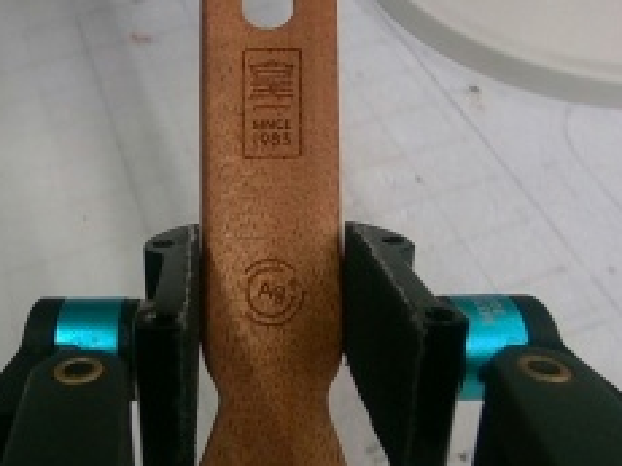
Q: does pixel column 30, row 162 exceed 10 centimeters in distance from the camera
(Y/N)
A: Y
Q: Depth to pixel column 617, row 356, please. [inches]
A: Roughly 7.1 inches.
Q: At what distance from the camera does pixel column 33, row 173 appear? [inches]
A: Close to 7.8 inches.
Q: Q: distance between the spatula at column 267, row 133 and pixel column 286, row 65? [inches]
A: Roughly 0.5 inches in a straight line.
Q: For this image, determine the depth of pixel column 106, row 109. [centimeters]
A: Depth: 22.0 centimeters.
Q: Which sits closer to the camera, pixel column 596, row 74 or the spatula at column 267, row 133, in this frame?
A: Going with the spatula at column 267, row 133.
